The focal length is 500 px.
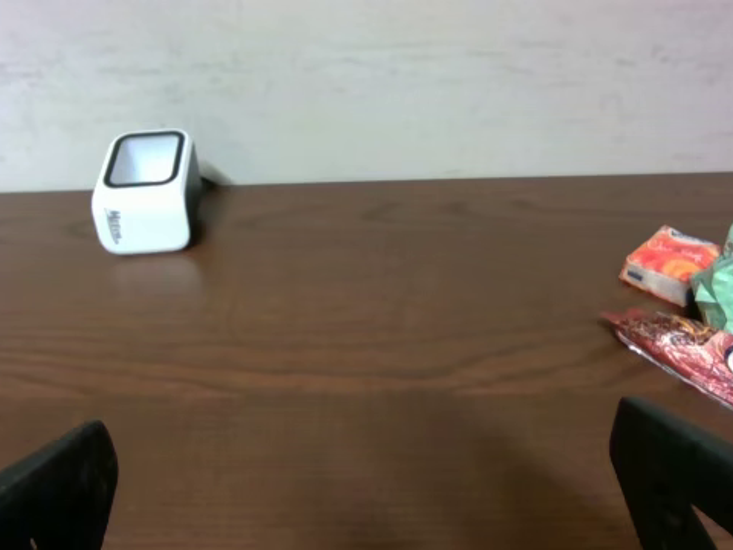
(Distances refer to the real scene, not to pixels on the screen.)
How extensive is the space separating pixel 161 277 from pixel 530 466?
342mm

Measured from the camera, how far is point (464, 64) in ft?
1.73

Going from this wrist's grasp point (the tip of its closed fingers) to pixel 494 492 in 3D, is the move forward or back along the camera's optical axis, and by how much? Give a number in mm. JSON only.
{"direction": "forward", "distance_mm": 172}

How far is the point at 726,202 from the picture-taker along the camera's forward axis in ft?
1.77

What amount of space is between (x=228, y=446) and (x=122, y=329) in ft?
0.52

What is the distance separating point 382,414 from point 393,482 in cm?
4.7

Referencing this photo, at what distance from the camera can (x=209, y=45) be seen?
1.696ft

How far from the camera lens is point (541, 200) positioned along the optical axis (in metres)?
0.55

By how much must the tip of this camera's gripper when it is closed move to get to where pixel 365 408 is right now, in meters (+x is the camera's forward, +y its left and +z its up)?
(0.221, -0.003, -0.050)

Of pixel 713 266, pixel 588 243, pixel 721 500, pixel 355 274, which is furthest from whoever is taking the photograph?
pixel 588 243

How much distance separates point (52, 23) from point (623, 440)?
636 mm

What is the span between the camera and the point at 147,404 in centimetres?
32.1

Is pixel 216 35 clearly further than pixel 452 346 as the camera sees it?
Yes

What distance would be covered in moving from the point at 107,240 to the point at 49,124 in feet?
0.72

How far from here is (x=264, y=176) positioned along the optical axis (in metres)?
0.60

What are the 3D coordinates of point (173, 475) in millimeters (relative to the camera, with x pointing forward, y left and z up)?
(277, 110, -114)

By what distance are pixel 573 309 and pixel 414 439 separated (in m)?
0.18

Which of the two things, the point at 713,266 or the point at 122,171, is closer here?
the point at 713,266

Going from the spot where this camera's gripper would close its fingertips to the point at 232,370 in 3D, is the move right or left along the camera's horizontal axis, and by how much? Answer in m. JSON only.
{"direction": "left", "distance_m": 0.090}

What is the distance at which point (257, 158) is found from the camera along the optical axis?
0.59 m

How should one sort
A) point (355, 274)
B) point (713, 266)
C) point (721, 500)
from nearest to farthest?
point (721, 500)
point (713, 266)
point (355, 274)

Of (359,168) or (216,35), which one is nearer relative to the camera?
(216,35)

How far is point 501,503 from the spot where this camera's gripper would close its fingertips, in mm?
201

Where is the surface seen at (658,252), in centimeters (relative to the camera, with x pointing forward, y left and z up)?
(40.5, -23.5, 1.8)

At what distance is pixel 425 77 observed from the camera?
1.755ft

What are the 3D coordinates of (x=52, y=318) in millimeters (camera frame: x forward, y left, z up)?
(397, 259, -36)

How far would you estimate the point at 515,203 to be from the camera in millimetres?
548
